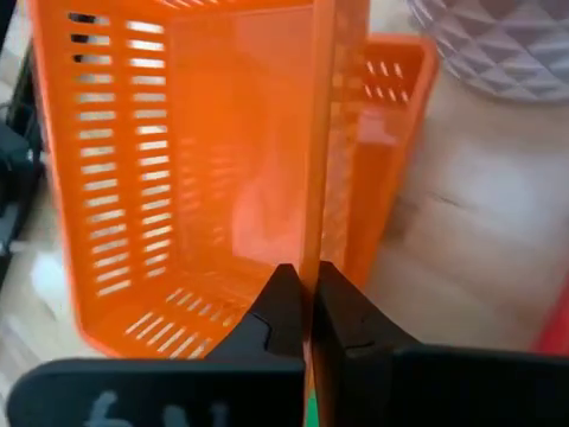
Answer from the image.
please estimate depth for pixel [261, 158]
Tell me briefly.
The distance from the camera to pixel [261, 158] is 180 millimetres.
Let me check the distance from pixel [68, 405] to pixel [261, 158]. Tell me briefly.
A string stretched from pixel [68, 405] to pixel [261, 158] would measure 153 millimetres.
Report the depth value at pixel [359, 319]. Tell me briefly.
The range from the camera to pixel [359, 319] is 73 millimetres.
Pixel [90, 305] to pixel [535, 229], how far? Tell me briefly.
The Euclidean distance from pixel [90, 305] to pixel [535, 229] measures 223 millimetres.
